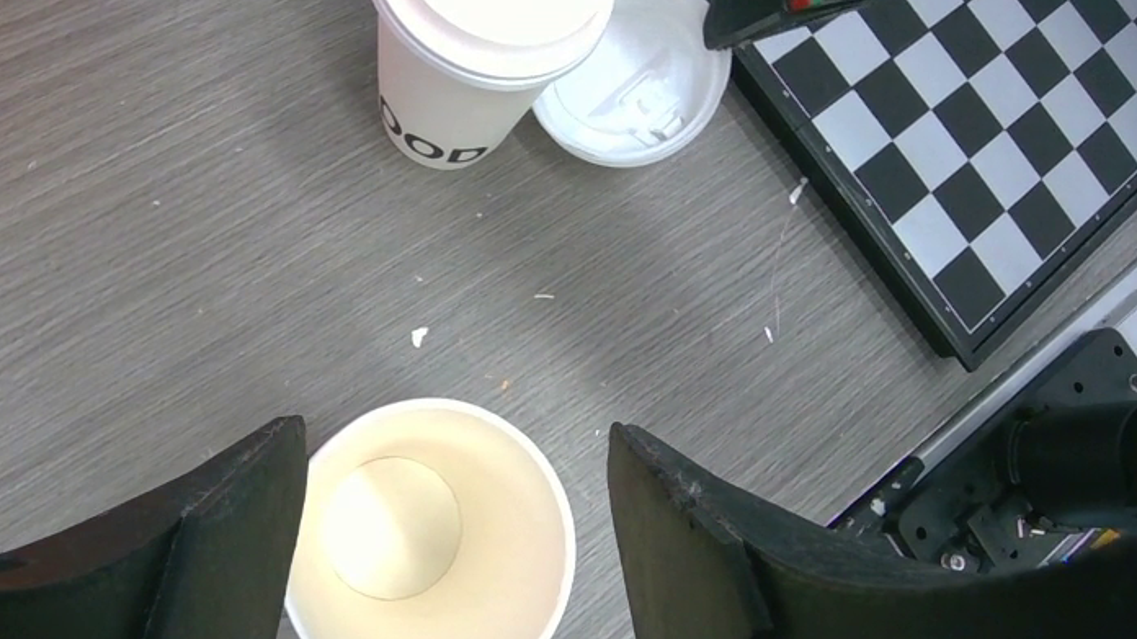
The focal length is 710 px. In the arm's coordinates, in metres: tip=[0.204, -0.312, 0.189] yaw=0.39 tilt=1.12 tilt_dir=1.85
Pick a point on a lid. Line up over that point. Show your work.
Lid: at (499, 17)
Spot straight below the gripper: (374, 482)
Offset right in the image ≈ 0.024 m
Offset up in the image ≈ 0.146 m
Image right, in the arm's axes = (cos(yaw), sin(yaw)) = (cos(0.39), sin(0.39)) = (0.925, 0.380)
Image up, in the arm's axes = (-sin(yaw), cos(yaw)) = (-0.380, 0.925)
Move = offset right × image right + offset up × image up = 0.024 × (0.925, 0.380) + 0.146 × (-0.380, 0.925) = (-0.033, 0.144) m
Goal = tip + move = (0.204, -0.312) + (-0.033, 0.144) = (0.171, -0.168) m
Length of the move = √((-0.033)² + 0.144²) = 0.148 m
Lined up before moving (within 0.02 m)? 0.148 ≥ 0.02, so no
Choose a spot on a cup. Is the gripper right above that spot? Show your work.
Cup: at (435, 551)
Spot straight below the gripper: (374, 482)
Offset right in the image ≈ 0.026 m
Offset up in the image ≈ -0.028 m
Image right, in the arm's axes = (cos(yaw), sin(yaw)) = (cos(0.39), sin(0.39)) = (0.925, 0.380)
Image up, in the arm's axes = (-sin(yaw), cos(yaw)) = (-0.380, 0.925)
Move = offset right × image right + offset up × image up = 0.026 × (0.925, 0.380) + (-0.028) × (-0.380, 0.925) = (0.035, -0.016) m
Goal = tip + move = (0.204, -0.312) + (0.035, -0.016) = (0.239, -0.328) m
Length of the move = √(0.035² + (-0.016)²) = 0.038 m
Lined up (within 0.02 m)? 0.038 ≥ 0.02, so no
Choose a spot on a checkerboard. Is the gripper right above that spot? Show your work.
Checkerboard: at (964, 98)
Spot straight below the gripper: (374, 482)
Offset right in the image ≈ 0.326 m
Offset up in the image ≈ 0.218 m
Image right, in the arm's axes = (cos(yaw), sin(yaw)) = (cos(0.39), sin(0.39)) = (0.925, 0.380)
Image up, in the arm's axes = (-sin(yaw), cos(yaw)) = (-0.380, 0.925)
Move = offset right × image right + offset up × image up = 0.326 × (0.925, 0.380) + 0.218 × (-0.380, 0.925) = (0.219, 0.326) m
Goal = tip + move = (0.204, -0.312) + (0.219, 0.326) = (0.423, 0.014) m
Length of the move = √(0.219² + 0.326²) = 0.393 m
Lined up (within 0.02 m)? 0.393 ≥ 0.02, so no
